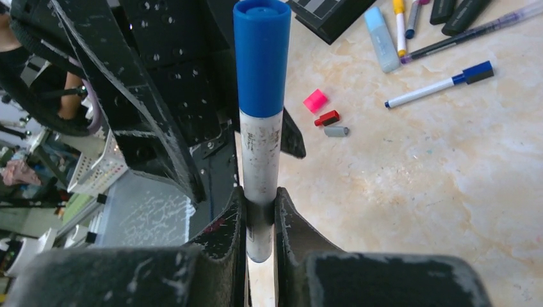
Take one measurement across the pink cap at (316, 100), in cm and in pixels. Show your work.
Real span ≈ 3.0 cm
Endpoints: (308, 109), (323, 94)
Apparent span = √((323 - 308)² + (109 - 94)²) = 21 px
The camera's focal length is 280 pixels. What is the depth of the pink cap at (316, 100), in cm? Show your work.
Distance = focal length · real span / apparent span = 280 · 3.0 / 21 = 40.0 cm
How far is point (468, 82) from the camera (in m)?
0.28
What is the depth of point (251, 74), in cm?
7.9
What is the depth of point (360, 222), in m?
0.29
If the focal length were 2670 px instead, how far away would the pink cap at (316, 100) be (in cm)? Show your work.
Distance = focal length · real span / apparent span = 2670 · 3.0 / 21 = 381.4 cm
